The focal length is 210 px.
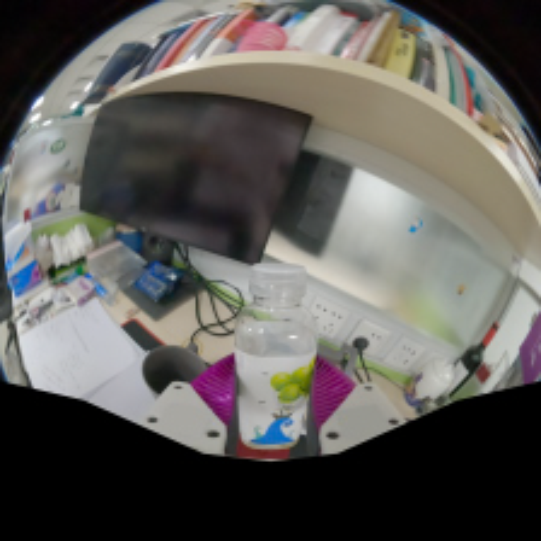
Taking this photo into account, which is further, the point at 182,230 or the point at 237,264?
the point at 237,264

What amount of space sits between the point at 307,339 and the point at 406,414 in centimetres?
48.3

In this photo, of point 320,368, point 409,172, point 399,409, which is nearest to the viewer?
point 320,368

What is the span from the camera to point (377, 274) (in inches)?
15.62

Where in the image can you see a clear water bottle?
(274,358)

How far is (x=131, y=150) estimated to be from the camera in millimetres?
324

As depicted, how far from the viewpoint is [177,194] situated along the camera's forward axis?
37.1 centimetres

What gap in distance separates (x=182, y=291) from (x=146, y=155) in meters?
0.343

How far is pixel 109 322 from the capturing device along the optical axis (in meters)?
0.328

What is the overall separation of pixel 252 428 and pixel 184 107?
0.482m

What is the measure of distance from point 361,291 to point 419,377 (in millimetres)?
264

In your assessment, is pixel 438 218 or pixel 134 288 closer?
pixel 438 218

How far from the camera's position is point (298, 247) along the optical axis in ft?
1.455

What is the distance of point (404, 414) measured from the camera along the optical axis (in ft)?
1.064

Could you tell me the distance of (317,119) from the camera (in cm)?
30.8

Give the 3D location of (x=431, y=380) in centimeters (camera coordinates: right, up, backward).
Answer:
(34.5, -24.0, -30.1)

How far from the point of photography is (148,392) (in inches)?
9.80

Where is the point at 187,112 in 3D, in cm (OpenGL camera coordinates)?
(-16.2, 30.0, -29.2)
